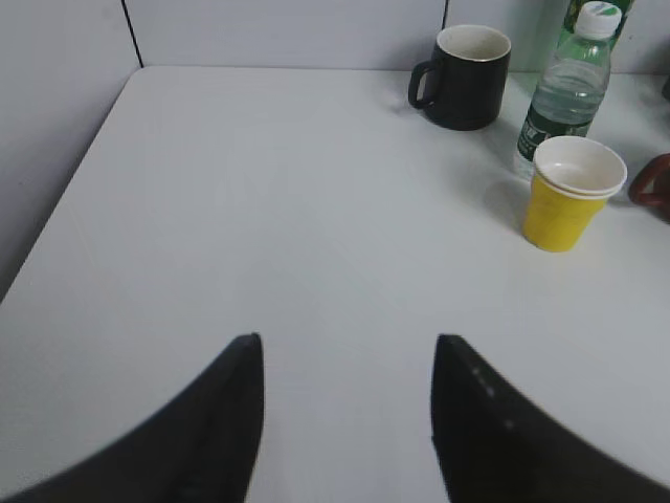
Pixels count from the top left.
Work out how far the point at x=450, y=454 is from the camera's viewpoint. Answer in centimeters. 10.4
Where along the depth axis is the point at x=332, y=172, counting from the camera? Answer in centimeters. 53.3
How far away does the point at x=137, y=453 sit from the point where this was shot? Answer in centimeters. 7.4
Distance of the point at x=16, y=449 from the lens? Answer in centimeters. 33.7
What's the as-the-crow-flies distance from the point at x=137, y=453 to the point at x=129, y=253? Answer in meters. 0.409
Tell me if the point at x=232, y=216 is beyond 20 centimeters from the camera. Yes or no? Yes.
